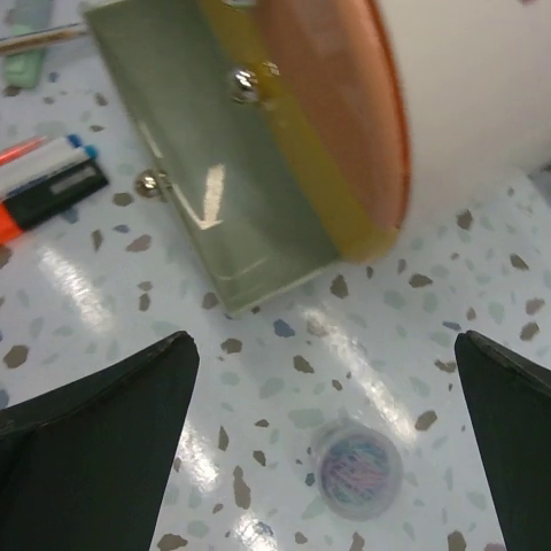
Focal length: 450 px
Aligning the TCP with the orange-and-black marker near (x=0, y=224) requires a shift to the left.
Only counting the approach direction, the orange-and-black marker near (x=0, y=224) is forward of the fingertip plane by 0.159 m.
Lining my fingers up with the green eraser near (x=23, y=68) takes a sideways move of 0.240 m to the left.
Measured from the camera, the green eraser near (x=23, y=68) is 0.351 m away.
